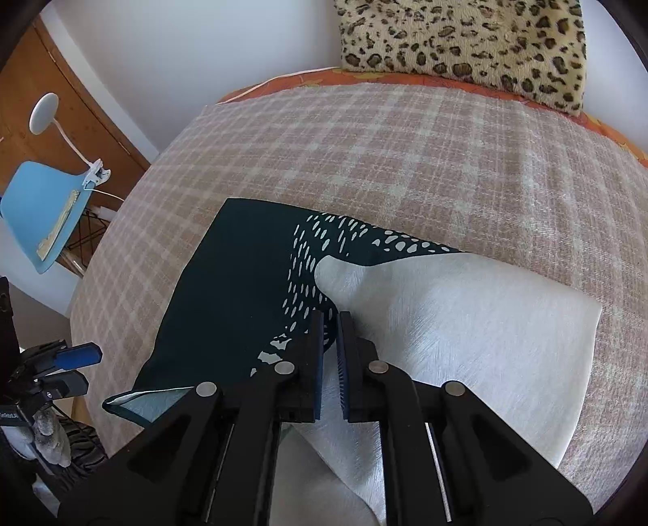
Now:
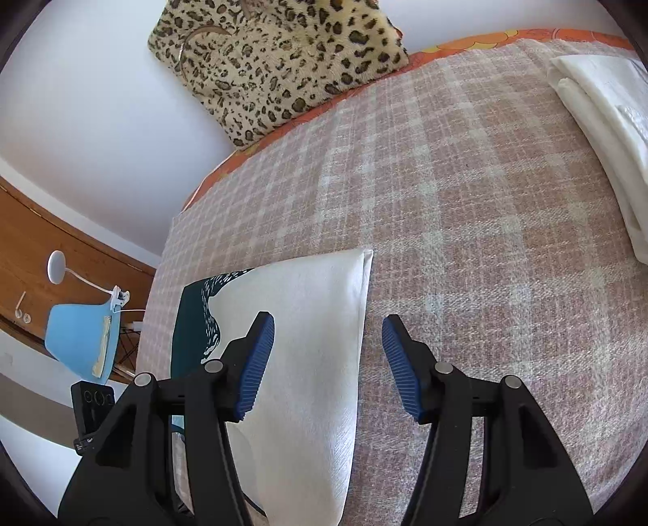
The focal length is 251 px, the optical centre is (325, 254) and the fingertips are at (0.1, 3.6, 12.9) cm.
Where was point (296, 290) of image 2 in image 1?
[541, 321]
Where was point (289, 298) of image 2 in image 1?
[530, 329]
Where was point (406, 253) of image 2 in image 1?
[603, 317]
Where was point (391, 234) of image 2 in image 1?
[594, 290]
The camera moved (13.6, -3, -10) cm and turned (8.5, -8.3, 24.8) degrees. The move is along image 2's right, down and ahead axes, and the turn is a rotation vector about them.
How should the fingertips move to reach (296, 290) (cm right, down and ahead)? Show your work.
Same point in image 1: (541, 321)
Lens distortion: too large to triangulate
Estimated depth ≈ 16.1 cm
Right of the camera = (x - centre x) · depth / focal length = (296 - 325) · 16.1 / 251 = -1.9 cm
Down from the camera = (y - centre y) · depth / focal length = (290 - 254) · 16.1 / 251 = 2.3 cm
Offset = (right, down, depth) - fingertips = (-1.9, 2.3, 16.1) - (0.1, 3.6, 12.9) = (-2.0, -1.3, 3.2) cm
Would closing now pinch that exact spot? no
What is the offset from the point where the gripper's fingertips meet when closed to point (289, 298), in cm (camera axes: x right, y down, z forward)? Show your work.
Same point in image 1: (530, 329)
Lens distortion: too large to triangulate
Estimated depth ≈ 16.2 cm
Right of the camera = (x - centre x) · depth / focal length = (289 - 325) · 16.2 / 251 = -2.3 cm
Down from the camera = (y - centre y) · depth / focal length = (298 - 254) · 16.2 / 251 = 2.8 cm
Offset = (right, down, depth) - fingertips = (-2.3, 2.8, 16.2) - (0.1, 3.6, 12.9) = (-2.4, -0.8, 3.3) cm
Would closing now pinch that exact spot? no
